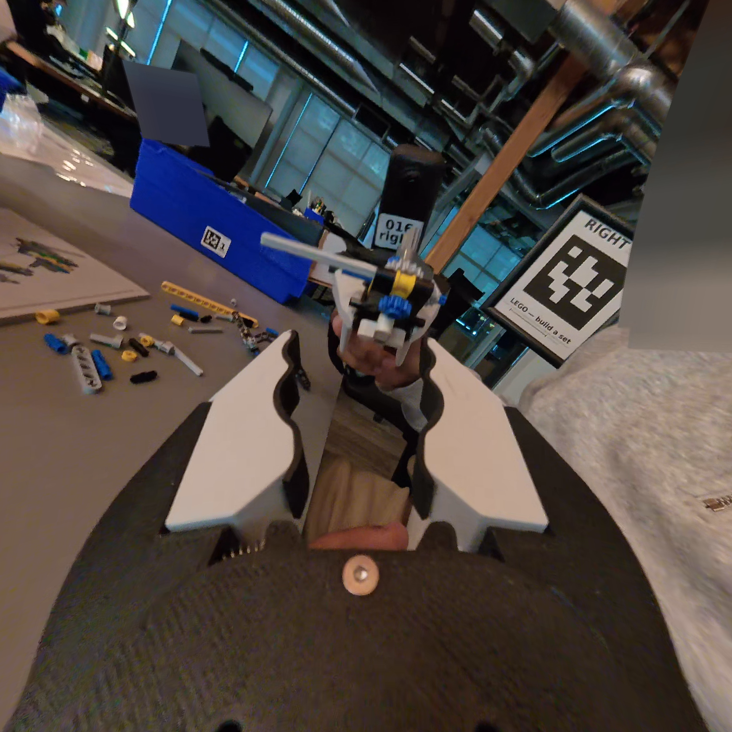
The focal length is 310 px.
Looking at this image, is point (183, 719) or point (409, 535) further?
point (409, 535)

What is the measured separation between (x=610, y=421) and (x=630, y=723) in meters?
0.230

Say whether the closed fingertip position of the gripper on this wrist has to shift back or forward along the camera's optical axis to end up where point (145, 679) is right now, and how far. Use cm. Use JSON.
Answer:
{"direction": "back", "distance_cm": 11.3}

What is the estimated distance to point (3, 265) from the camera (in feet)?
0.668

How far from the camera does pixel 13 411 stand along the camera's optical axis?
138 mm

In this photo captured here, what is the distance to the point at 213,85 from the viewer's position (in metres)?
4.904

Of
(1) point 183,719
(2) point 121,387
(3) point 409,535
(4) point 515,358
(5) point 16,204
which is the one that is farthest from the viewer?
(4) point 515,358

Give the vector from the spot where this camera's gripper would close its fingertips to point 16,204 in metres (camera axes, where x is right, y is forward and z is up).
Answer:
(-0.321, 0.130, 0.134)

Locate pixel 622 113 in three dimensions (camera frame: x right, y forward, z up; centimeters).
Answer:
(167.1, 200.2, 164.9)

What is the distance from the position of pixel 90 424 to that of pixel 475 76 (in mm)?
4624

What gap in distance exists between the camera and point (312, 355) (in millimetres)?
407

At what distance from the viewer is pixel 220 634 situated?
0.044 m

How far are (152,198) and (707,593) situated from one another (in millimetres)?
669

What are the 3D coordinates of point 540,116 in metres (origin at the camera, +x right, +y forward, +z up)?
(1.362, 2.398, 1.951)

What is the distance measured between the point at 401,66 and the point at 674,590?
496.6 cm

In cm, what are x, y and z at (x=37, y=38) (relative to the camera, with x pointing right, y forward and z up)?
(-170.0, 158.7, 169.2)

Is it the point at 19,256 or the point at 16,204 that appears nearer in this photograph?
the point at 19,256

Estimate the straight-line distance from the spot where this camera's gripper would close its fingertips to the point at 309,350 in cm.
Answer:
27.3

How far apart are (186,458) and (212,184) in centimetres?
50.3

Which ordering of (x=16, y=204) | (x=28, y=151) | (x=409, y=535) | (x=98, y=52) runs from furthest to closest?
(x=98, y=52), (x=28, y=151), (x=16, y=204), (x=409, y=535)

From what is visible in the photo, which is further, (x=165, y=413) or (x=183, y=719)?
(x=165, y=413)

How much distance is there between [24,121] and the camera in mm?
399

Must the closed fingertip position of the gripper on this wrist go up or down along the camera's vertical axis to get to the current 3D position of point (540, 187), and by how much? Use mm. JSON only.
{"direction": "up", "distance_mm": 2012}

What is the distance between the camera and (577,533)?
2.36 inches

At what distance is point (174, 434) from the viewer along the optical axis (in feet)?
0.267

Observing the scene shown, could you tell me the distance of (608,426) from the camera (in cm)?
21.8

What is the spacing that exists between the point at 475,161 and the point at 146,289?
4534mm
